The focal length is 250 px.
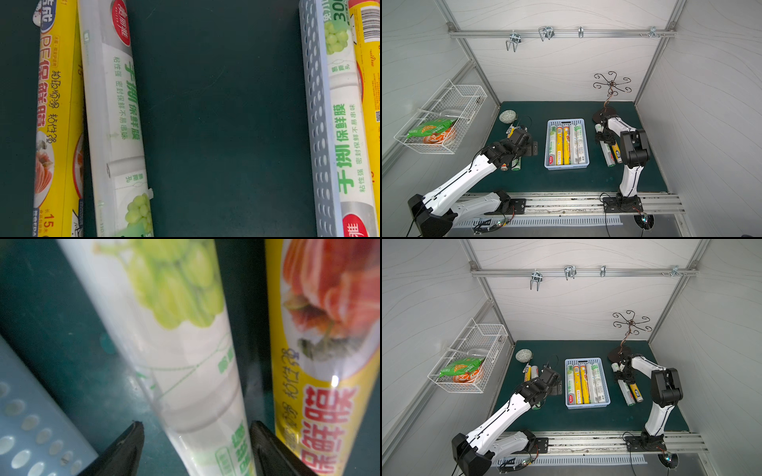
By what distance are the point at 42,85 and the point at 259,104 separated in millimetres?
223

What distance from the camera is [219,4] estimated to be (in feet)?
1.028

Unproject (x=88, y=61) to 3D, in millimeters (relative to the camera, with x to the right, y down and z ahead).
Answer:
(-95, -52, 279)

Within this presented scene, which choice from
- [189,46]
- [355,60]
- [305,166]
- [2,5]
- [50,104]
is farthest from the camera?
[2,5]

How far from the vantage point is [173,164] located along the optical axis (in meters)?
0.279

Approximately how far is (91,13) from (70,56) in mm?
48

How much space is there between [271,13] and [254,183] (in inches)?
7.61

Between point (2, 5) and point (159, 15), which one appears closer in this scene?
point (159, 15)

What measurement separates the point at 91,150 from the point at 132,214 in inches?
2.83

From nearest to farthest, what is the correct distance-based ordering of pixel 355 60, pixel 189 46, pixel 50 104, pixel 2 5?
pixel 355 60 < pixel 50 104 < pixel 189 46 < pixel 2 5

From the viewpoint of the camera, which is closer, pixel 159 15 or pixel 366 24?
pixel 366 24

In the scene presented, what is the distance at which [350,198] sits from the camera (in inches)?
7.65

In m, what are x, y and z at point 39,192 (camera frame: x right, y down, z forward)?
(-0.134, 0.066, 0.261)

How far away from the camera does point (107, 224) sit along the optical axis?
23.3cm

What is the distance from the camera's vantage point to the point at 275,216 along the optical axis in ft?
0.809

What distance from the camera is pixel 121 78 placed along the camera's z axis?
0.272 metres

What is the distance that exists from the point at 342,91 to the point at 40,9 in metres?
0.348

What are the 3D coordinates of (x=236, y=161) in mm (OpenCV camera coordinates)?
(51, 44, 267)

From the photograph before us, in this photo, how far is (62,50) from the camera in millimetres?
298

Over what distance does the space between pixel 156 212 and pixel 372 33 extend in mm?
289

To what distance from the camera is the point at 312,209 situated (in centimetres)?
24.0

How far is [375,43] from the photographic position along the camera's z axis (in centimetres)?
22.9

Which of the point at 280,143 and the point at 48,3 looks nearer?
the point at 280,143
